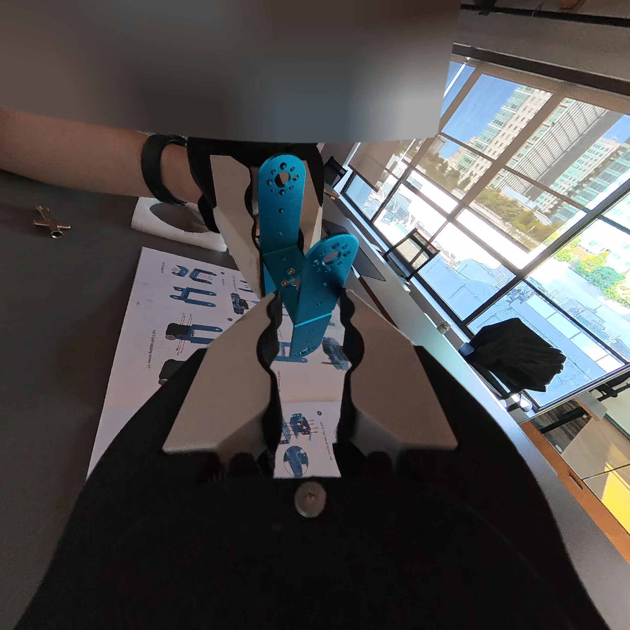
Comparing how far the surface at 395,204 and the surface at 605,136 are from the camera, the nearer is the surface at 605,136.
Between the surface at 487,350 and the surface at 610,74, the distance is 2.64 meters.
The image puts the surface at 81,345 at a depth of 0.21 meters.
Between the surface at 127,601 and the surface at 487,350, the more distant from the lens is the surface at 487,350.
The z-distance from the camera to the surface at 610,74 is 2.30 meters.
